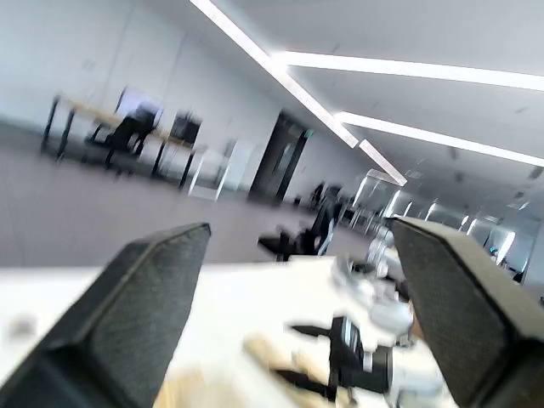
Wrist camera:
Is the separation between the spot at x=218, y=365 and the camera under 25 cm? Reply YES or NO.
NO
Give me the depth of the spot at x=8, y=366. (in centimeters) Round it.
27 cm
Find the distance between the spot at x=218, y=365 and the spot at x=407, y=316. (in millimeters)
593 mm
